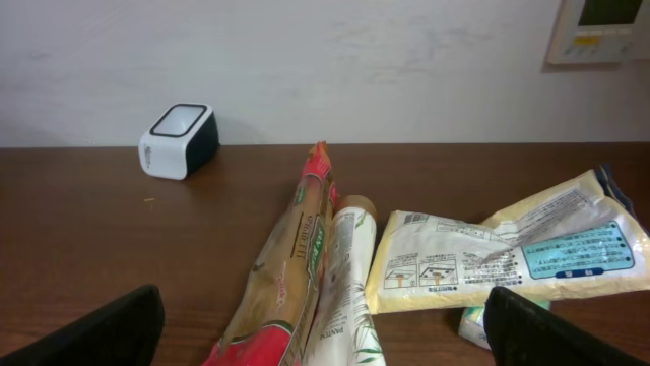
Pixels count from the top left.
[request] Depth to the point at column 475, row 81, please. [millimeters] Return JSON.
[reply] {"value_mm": 565}
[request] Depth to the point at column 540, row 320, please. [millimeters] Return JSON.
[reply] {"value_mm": 71}
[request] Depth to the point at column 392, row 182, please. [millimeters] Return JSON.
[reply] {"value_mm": 502}
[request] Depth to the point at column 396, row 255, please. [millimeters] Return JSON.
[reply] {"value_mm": 307}
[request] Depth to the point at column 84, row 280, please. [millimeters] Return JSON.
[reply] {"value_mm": 341}
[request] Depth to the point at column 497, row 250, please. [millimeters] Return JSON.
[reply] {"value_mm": 270}
